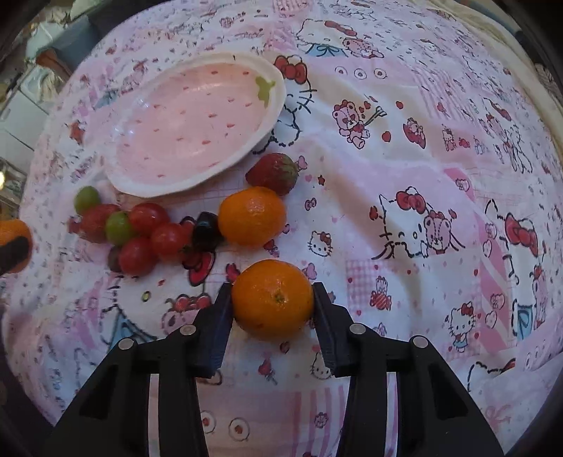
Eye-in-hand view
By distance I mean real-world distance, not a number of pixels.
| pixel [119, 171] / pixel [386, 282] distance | 9.6 in |
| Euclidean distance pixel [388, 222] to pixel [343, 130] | 3.6 in |
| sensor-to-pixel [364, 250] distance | 5.3 in |
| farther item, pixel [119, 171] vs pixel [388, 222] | Pixel [119, 171] |
